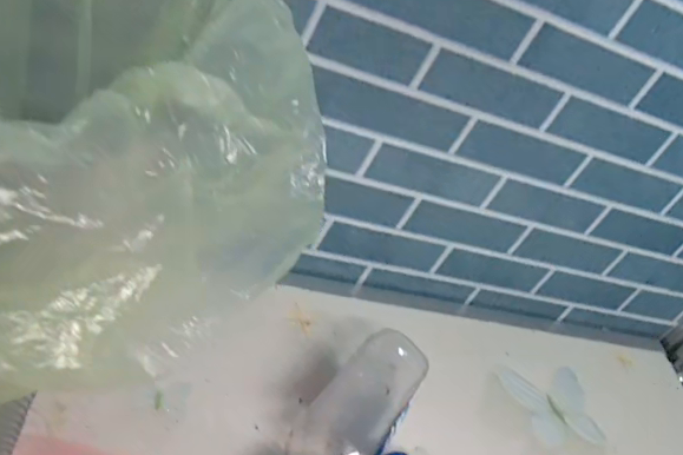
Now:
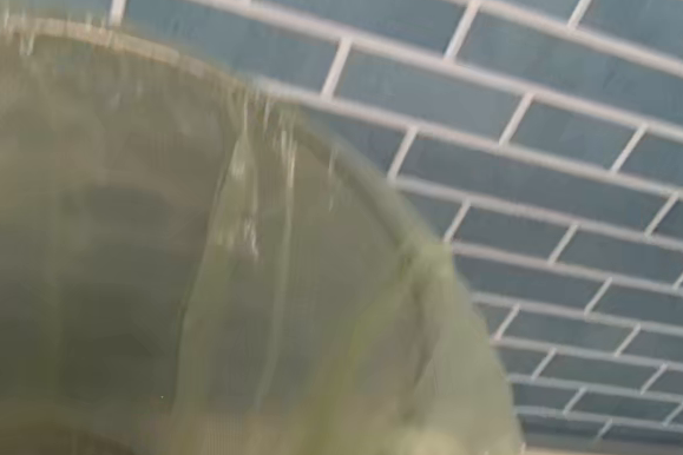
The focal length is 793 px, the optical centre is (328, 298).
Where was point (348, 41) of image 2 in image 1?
out of view
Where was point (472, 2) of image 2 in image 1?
out of view
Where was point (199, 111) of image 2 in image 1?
out of view
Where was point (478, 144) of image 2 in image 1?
out of view
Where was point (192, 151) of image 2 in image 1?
out of view
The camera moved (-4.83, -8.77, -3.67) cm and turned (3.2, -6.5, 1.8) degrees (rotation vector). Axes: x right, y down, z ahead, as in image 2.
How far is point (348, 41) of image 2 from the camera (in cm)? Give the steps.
In image 1: out of view, so can't triangulate
Depth ≈ 45.8 cm
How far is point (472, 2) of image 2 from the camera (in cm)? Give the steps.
In image 1: out of view, so can't triangulate
Depth ≈ 45.5 cm
